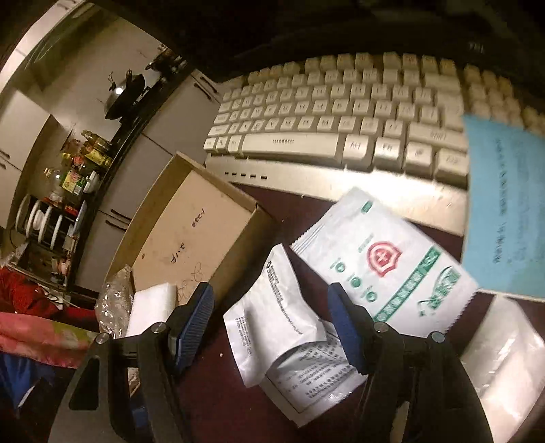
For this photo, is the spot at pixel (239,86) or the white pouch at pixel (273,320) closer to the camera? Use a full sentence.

Measured from the camera, the closer of the spot at pixel (239,86) and the white pouch at pixel (273,320) is the white pouch at pixel (273,320).

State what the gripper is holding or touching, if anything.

The fingers look open and don't clearly hold anything, though a white item lies between them.

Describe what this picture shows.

A dark two-fingered gripper is over a dark surface with a beige keyboard, an open cardboard box, white packets and a blue sheet-like item, with a kitchen area in the background.

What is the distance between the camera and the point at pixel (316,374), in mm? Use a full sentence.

The depth of the point at pixel (316,374) is 104 mm.

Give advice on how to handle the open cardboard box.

Grip one of its thin side walls gently so the cardboard doesn't bend or crush.

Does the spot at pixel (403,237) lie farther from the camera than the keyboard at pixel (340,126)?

nope

